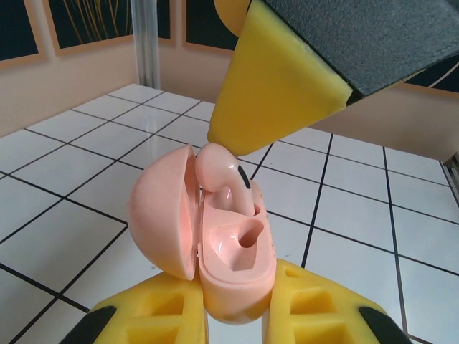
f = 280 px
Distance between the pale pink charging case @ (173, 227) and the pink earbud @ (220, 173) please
2.7 centimeters

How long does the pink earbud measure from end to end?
2.6 centimeters

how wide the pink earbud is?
1.2 centimeters

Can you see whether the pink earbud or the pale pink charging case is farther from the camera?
the pink earbud

